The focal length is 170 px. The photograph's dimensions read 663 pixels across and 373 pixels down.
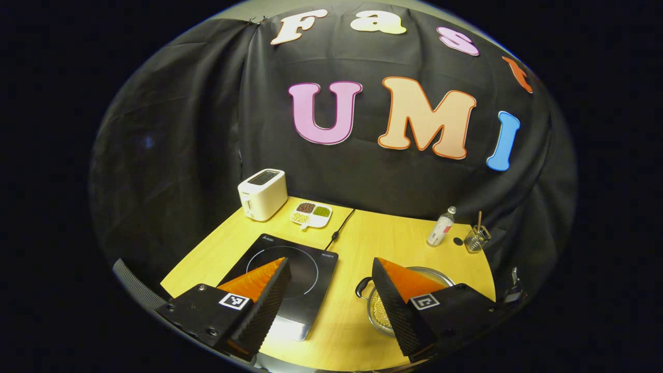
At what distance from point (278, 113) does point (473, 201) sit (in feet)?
3.313

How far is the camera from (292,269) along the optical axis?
15.00 inches

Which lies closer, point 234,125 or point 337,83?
point 337,83

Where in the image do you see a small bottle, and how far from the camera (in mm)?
[441,227], 491 mm

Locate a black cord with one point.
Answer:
(336, 232)

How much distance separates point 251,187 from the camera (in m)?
0.542

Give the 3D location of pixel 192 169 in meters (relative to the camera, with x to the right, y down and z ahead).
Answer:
(-0.629, -0.105, 0.553)

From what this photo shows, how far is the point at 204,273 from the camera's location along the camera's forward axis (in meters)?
0.317

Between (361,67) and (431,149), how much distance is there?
44.4 centimetres

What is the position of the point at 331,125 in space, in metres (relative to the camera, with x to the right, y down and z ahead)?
(0.002, -0.286, 0.609)

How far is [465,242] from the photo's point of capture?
51.0 cm

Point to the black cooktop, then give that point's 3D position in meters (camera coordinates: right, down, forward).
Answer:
[311,277], at (-0.052, 0.255, 0.367)

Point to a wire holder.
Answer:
(475, 239)

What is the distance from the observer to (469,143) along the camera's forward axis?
454 millimetres

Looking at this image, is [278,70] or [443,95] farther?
[278,70]

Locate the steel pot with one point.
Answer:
(378, 313)

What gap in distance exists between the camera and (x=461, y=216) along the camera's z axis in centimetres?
61.6

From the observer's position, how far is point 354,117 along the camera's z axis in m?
0.563

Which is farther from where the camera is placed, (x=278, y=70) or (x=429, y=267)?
(x=278, y=70)

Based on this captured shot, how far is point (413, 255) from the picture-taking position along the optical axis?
0.497 metres

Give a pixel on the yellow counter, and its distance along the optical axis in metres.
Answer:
(357,243), 0.557 metres

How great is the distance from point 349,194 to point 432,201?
0.381m

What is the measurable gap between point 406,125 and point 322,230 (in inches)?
21.42
